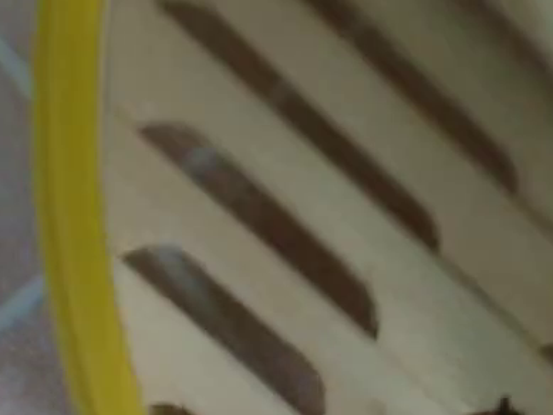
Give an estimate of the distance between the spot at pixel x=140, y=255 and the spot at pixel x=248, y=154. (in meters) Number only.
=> 0.020
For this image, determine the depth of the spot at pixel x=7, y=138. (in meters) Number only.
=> 0.203
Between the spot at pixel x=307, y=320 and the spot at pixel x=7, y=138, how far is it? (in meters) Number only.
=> 0.059
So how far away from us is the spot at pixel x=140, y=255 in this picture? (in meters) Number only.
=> 0.178
